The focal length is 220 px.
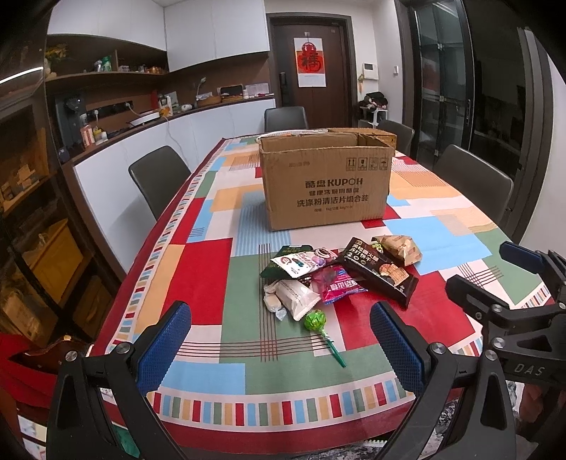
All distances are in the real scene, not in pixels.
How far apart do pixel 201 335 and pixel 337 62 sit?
9.520ft

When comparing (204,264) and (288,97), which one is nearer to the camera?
(204,264)

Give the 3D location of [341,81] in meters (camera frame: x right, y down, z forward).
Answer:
(0.739, -1.940, 2.049)

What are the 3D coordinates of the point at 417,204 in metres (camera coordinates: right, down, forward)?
(0.336, -0.089, 0.452)

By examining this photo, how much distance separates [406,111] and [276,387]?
2.321 metres

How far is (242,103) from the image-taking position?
70.53 inches

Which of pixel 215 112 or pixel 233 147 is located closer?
pixel 233 147

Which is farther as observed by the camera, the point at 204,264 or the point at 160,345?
the point at 204,264

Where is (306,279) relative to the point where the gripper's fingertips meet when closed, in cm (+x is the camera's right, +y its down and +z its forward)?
(3.6, 1.7, 16.4)

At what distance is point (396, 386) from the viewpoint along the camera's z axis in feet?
0.560

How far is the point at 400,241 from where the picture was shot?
30.2 cm

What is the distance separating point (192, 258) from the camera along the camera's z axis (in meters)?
0.369

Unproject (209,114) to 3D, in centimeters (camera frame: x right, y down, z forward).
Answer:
(-69.7, -125.1, 181.5)

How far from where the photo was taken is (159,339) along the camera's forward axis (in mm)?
73

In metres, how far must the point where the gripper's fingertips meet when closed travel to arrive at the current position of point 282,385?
0.134

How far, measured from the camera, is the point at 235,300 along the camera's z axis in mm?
293

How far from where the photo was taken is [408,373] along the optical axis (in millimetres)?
63

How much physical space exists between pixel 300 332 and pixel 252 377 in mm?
80

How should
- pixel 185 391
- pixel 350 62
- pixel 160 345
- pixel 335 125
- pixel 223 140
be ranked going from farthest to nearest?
pixel 335 125 > pixel 350 62 > pixel 223 140 > pixel 185 391 > pixel 160 345

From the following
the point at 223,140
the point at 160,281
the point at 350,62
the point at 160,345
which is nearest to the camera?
the point at 160,345

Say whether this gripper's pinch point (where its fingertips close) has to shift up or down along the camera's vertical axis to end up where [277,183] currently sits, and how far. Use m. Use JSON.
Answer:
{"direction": "up", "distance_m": 0.128}

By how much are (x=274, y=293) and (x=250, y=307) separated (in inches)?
1.47

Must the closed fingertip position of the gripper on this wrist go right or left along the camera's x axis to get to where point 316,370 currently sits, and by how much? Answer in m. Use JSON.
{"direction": "right", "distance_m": 0.040}

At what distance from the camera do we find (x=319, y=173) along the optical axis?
1.113ft

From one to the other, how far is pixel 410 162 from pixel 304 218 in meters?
0.599

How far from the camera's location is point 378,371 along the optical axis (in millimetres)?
190

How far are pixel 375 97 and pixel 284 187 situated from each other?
241.5cm
